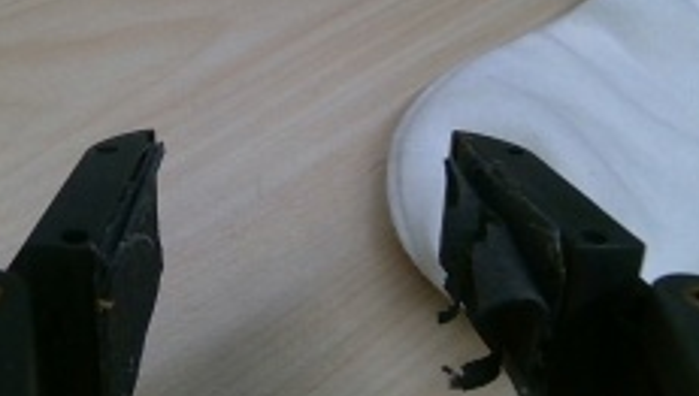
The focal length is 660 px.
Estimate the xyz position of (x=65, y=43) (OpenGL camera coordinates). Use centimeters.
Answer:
(-7.3, 4.0, -15.8)

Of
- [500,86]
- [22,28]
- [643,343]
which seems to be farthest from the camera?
[500,86]

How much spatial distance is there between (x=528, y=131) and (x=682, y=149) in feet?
0.15

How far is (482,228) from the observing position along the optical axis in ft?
0.29

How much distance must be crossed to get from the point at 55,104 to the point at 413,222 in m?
0.09

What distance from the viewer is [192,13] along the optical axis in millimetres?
176

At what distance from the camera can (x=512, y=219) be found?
0.277 feet

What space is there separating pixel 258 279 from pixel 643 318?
0.08 m

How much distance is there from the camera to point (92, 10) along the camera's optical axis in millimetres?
167

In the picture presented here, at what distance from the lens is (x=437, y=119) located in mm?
168

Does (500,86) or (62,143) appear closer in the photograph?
(62,143)

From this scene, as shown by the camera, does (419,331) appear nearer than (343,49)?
Yes

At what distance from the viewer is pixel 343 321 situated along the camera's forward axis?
14.0 centimetres

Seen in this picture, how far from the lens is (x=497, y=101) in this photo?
0.17 meters

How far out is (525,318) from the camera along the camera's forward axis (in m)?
0.08

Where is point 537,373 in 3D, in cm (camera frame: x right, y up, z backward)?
(2.0, -1.9, -7.7)

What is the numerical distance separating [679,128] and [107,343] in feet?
0.56

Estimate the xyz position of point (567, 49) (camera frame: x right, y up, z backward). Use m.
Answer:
(0.060, 0.042, -0.194)

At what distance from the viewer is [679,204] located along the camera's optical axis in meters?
0.18

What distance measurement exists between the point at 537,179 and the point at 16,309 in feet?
0.21

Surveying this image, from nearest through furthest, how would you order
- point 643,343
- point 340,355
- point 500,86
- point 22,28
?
1. point 643,343
2. point 340,355
3. point 22,28
4. point 500,86

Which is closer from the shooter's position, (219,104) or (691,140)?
(219,104)

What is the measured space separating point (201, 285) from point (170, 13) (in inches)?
3.21
